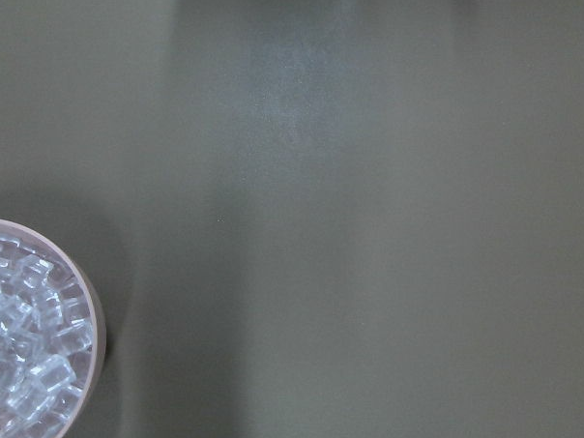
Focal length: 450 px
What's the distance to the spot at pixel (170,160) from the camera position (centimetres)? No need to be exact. roughly 46 cm
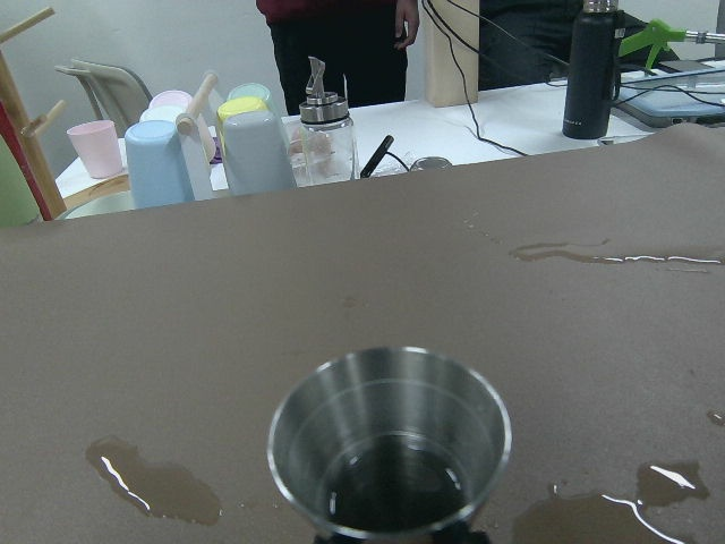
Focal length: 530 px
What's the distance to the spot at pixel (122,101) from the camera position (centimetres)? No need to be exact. roughly 127 cm
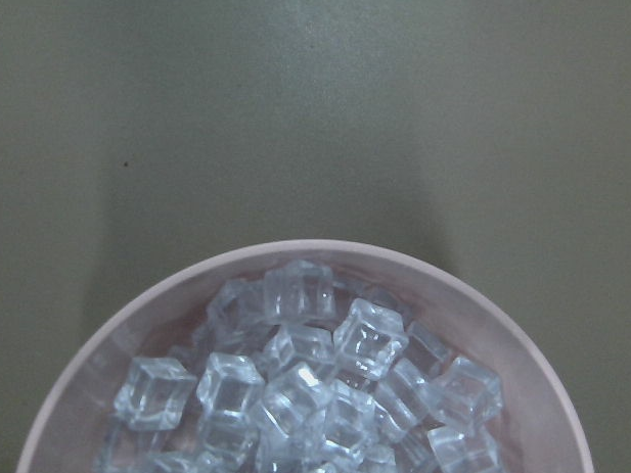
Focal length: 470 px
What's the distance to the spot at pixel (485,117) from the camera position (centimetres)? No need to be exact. roughly 27 cm
